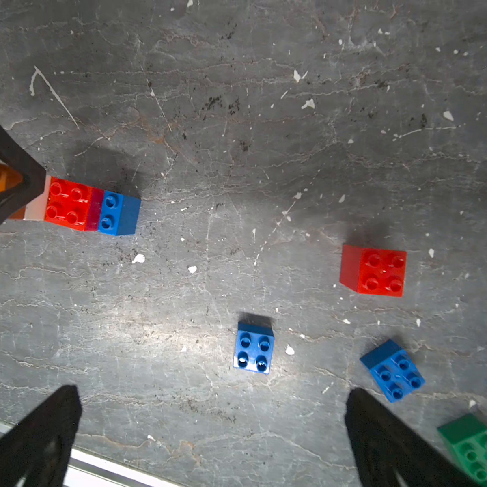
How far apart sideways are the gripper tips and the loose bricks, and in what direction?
3.0 cm right
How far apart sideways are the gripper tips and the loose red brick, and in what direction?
11.4 cm right
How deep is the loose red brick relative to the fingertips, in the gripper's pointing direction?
Roughly 10.8 cm
